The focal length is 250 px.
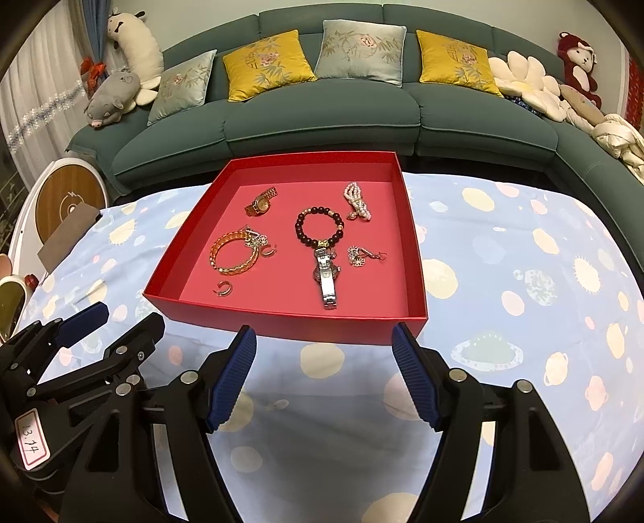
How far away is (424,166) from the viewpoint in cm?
91.5

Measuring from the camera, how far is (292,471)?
0.423 feet

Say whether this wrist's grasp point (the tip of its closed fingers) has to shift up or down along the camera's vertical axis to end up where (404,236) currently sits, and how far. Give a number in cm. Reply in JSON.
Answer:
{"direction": "up", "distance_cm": 6.1}

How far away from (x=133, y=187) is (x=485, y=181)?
4.709 feet

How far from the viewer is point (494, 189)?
0.309m

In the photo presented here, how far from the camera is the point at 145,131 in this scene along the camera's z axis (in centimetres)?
89.7

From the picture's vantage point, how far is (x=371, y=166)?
0.320 m

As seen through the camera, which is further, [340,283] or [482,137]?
[482,137]

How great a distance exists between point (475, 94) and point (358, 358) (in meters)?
1.141

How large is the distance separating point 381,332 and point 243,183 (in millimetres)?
309

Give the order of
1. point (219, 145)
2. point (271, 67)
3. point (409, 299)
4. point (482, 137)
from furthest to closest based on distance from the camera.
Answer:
1. point (271, 67)
2. point (219, 145)
3. point (482, 137)
4. point (409, 299)

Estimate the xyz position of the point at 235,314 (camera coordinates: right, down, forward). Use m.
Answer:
(-0.066, 0.040, 0.177)

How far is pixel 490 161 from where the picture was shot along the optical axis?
0.764m

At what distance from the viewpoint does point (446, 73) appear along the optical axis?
30.97 inches

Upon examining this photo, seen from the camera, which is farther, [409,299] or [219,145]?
[219,145]

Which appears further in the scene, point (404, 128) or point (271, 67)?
point (271, 67)

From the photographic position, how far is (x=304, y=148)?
817 mm

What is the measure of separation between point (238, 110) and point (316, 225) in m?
0.822

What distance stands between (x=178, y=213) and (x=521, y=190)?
573mm

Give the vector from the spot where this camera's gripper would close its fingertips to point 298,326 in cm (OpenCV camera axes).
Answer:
(-1.9, 1.2, 4.8)

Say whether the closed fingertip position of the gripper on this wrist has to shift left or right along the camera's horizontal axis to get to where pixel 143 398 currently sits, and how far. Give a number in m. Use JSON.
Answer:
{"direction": "left", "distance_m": 0.068}

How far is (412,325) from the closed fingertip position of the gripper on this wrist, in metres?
0.066

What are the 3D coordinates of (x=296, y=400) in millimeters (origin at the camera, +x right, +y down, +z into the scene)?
(-19, 106, 166)

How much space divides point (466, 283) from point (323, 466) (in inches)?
8.14

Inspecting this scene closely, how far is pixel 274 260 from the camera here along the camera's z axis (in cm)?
26.0

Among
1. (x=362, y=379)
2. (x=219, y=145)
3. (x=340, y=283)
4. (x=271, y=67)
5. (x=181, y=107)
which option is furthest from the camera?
(x=181, y=107)

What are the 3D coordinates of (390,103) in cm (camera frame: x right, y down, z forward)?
(23.6, -54.0, 70.5)
